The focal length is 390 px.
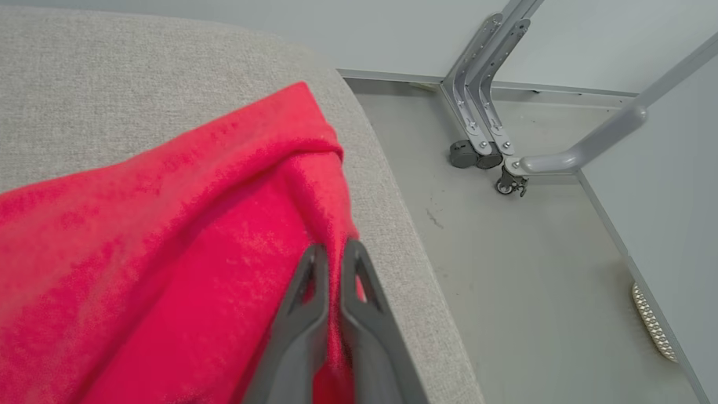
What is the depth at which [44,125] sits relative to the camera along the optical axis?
184mm

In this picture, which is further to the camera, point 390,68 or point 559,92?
point 559,92

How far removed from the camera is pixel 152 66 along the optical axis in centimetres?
23.7

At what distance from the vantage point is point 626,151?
0.722m

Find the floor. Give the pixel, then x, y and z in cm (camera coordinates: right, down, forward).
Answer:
(531, 296), at (28.3, 15.6, 67.1)

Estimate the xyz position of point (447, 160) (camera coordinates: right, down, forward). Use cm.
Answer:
(16.9, -7.9, 76.3)

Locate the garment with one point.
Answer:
[139,257]

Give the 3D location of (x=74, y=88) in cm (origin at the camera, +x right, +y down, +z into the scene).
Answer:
(-16.2, -6.4, 20.4)

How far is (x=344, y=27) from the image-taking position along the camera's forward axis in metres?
0.639

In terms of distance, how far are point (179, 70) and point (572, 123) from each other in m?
1.019

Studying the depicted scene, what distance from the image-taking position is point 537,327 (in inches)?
25.41

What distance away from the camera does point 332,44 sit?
66.4 cm

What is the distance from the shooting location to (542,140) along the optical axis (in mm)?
933

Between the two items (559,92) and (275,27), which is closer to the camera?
(275,27)

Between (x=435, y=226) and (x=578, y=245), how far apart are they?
0.300m

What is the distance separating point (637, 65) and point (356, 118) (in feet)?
3.455

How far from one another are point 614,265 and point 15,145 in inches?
35.20

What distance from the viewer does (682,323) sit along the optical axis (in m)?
0.654
